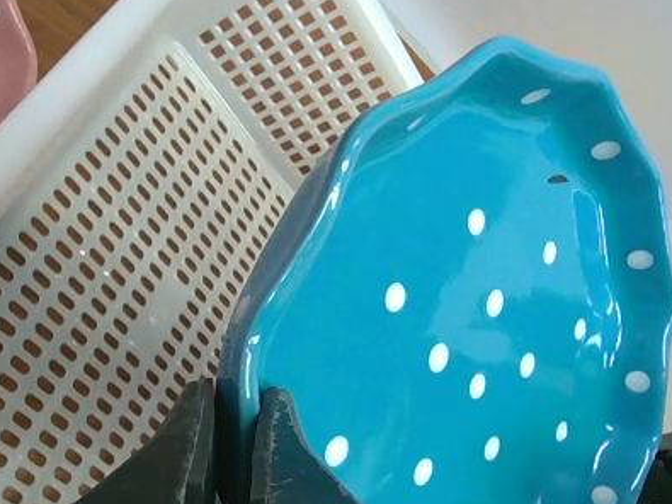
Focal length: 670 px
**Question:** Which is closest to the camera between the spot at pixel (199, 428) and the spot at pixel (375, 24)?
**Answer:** Of the spot at pixel (199, 428) and the spot at pixel (375, 24), the shallower in depth is the spot at pixel (199, 428).

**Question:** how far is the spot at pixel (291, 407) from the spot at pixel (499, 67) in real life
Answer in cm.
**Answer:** The distance of the spot at pixel (499, 67) from the spot at pixel (291, 407) is about 10.5 cm.

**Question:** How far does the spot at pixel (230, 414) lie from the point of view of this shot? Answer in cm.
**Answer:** The spot at pixel (230, 414) is at a depth of 12.1 cm.

